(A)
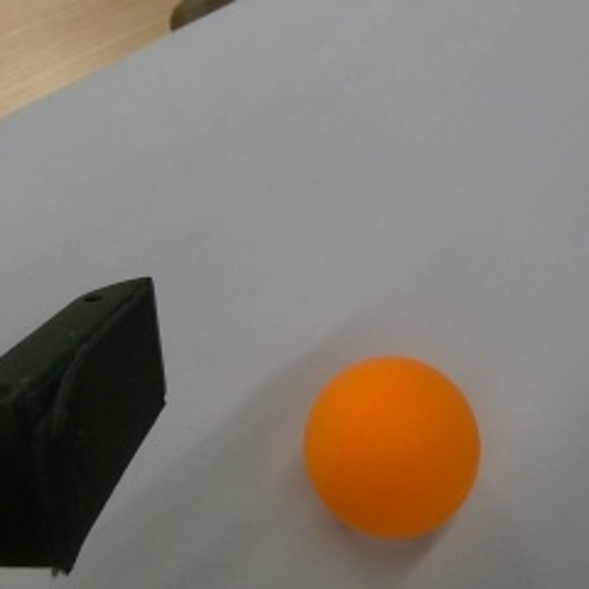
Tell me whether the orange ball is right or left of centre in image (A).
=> right
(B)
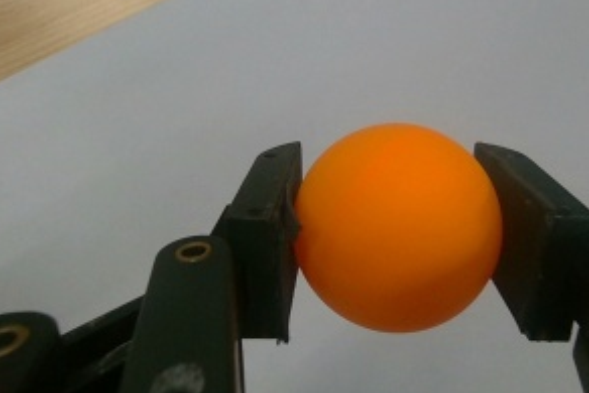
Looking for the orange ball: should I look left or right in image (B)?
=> right
